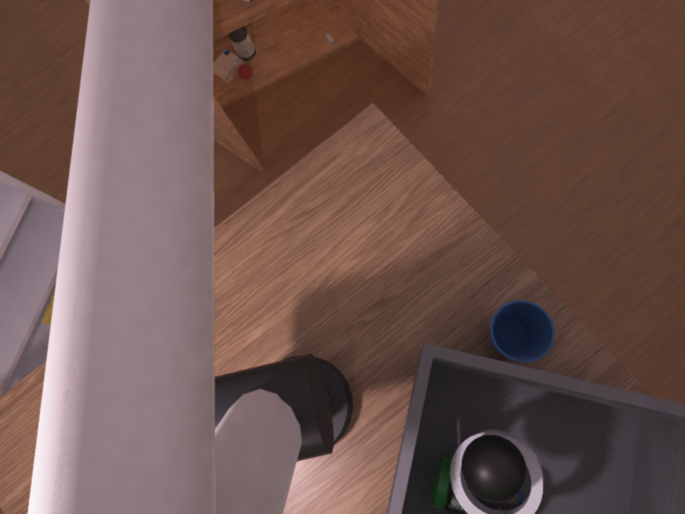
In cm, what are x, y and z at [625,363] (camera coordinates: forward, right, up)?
(130.8, 74.6, -28.1)

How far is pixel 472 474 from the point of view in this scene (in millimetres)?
511

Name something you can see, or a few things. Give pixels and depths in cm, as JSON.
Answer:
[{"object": "cup", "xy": [521, 331], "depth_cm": 67.9}, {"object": "ball", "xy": [494, 469], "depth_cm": 50.0}]

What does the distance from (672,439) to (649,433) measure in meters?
0.054

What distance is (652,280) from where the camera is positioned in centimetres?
134.7

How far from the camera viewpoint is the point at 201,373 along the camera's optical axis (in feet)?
0.774

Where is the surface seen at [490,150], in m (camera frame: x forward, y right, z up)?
(1.492, 0.444, 0.320)

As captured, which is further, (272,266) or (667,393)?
(667,393)

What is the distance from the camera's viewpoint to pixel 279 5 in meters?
1.359

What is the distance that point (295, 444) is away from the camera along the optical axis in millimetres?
432

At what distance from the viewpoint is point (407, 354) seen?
0.696m

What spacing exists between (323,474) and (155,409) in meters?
0.519

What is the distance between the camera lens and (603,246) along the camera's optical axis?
54.53 inches

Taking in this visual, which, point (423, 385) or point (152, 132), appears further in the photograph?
point (423, 385)

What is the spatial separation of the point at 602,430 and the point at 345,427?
0.330 m

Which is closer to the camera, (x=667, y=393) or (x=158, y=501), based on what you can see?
(x=158, y=501)

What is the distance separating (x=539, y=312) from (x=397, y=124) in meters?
1.054

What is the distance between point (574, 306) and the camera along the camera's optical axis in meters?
1.358
